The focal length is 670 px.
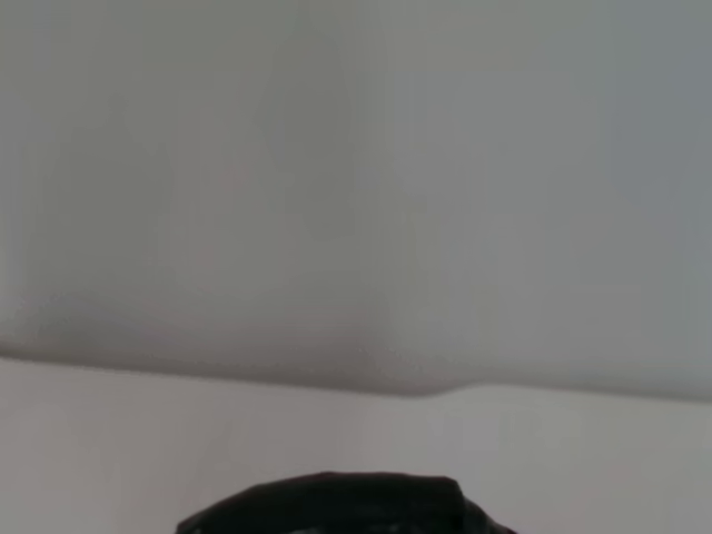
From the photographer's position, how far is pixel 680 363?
0.440 m

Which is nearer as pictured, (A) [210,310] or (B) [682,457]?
(B) [682,457]

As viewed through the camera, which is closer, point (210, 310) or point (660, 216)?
point (660, 216)

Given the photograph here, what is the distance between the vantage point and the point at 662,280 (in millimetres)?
410

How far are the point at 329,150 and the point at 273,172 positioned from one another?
4.2 centimetres

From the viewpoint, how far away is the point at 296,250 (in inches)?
17.84

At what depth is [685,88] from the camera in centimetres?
34.5

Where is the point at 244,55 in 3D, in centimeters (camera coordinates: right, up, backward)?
(-6.9, 12.4, -39.2)

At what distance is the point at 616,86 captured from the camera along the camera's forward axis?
0.353 metres

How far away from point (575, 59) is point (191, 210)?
25.8 centimetres

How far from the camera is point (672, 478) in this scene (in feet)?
1.245

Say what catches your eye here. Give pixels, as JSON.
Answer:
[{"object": "handle", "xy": [335, 502]}]

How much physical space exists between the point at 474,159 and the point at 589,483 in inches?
7.65

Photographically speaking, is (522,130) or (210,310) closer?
(522,130)

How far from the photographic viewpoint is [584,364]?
455 mm

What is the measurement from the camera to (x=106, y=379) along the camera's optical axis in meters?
0.488

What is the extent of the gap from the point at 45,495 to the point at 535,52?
1.200 feet

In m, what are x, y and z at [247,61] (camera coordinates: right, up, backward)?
(-0.067, 0.120, -0.393)
